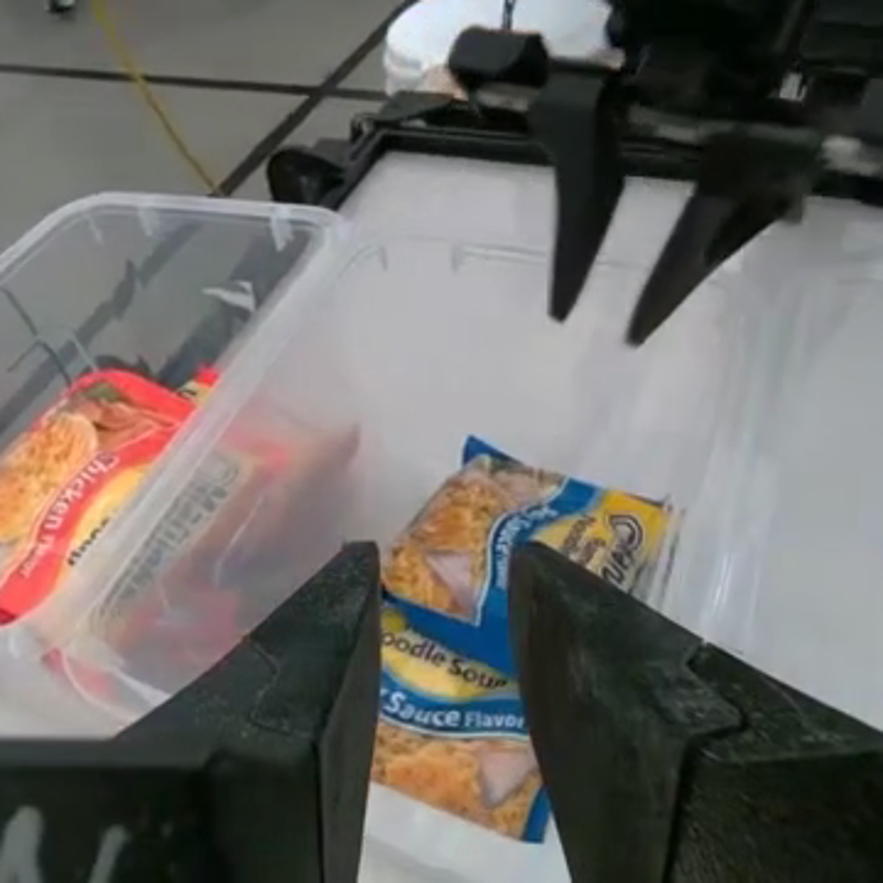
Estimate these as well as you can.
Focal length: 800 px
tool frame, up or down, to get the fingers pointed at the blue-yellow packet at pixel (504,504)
down
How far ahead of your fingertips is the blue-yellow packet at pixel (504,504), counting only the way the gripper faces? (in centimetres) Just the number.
26
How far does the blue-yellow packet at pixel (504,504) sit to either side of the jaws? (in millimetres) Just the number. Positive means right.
51
